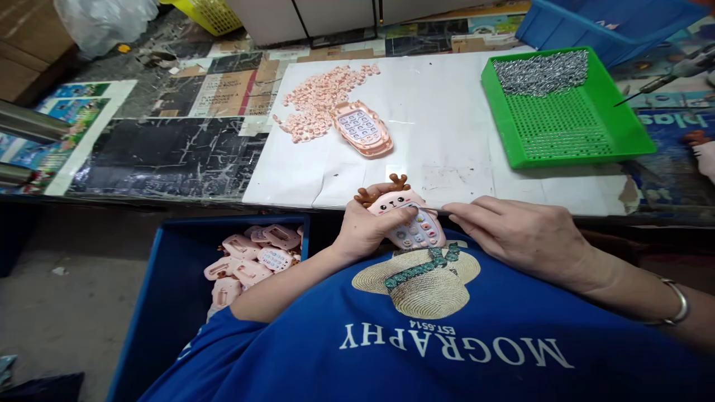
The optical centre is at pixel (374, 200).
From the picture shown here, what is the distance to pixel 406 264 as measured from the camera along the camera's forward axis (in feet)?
0.615

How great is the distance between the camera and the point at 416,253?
200mm

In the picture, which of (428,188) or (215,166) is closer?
(428,188)

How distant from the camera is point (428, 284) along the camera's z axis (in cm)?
16.0

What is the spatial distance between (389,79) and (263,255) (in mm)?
662

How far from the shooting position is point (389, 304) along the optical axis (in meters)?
0.142

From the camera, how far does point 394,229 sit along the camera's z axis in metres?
0.209

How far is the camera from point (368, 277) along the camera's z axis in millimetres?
171

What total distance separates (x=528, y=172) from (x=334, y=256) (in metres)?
0.302

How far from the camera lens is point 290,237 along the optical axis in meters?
0.544

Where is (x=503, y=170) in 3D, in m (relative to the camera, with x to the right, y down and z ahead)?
(0.192, -0.059, 0.261)

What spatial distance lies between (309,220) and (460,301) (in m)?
0.369

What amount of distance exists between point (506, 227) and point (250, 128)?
0.445m

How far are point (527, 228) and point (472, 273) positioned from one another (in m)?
0.071

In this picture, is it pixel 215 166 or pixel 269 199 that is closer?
pixel 269 199

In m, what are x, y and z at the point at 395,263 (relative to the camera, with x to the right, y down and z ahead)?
(0.023, 0.090, 0.190)

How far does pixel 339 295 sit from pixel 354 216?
99 mm

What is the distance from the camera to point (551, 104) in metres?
0.271

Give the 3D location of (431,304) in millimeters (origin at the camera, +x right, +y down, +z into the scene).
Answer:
(47, 112, 144)

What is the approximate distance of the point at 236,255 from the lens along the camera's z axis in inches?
21.09
